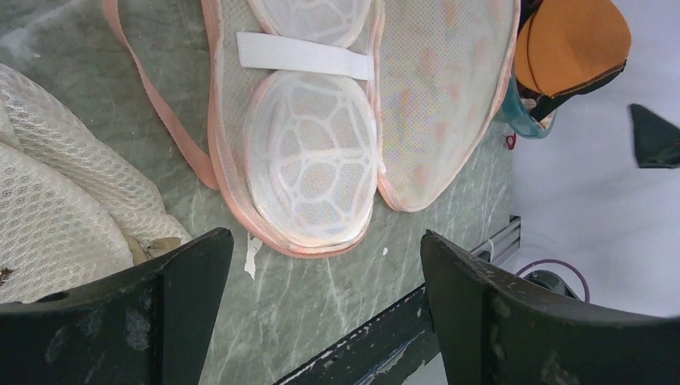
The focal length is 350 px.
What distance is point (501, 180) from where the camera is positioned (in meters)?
0.649

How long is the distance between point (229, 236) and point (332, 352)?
0.248 metres

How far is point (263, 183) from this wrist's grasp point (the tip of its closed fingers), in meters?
0.104

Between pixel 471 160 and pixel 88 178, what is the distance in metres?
0.498

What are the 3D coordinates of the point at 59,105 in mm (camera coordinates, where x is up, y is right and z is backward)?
(43, -136, -166)

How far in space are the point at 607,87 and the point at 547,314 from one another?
72.1cm

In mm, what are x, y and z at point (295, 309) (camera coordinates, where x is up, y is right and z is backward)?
(-102, -39, -308)

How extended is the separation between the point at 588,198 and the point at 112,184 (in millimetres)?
758

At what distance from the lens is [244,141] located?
221mm

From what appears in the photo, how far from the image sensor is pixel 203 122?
0.756ft

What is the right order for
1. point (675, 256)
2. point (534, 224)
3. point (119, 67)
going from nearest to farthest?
1. point (119, 67)
2. point (675, 256)
3. point (534, 224)

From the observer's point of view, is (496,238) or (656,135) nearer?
(656,135)

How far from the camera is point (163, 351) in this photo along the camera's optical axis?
9.3 cm

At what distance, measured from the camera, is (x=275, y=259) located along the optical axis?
28.6 cm

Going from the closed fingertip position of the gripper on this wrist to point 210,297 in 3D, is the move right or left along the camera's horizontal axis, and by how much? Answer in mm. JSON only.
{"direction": "left", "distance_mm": 41}

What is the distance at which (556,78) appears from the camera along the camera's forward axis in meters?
0.452

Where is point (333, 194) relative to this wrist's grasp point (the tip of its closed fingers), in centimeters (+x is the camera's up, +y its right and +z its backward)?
(1.8, 0.1, -15.5)

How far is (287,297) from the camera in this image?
30.0 centimetres

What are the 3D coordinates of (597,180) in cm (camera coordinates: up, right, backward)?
(2.6, 48.0, -63.5)

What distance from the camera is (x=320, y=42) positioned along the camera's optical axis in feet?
0.891

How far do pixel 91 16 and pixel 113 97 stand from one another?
0.136 ft

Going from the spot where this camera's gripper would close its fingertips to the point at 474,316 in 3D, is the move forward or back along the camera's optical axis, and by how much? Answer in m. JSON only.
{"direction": "back", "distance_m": 0.059}

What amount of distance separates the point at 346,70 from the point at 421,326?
35.4 centimetres

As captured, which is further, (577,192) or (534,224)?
(534,224)

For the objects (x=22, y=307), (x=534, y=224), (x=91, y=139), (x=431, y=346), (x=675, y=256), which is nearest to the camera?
(x=22, y=307)

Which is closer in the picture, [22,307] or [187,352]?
[22,307]

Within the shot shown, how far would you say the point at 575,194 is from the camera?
66.5cm
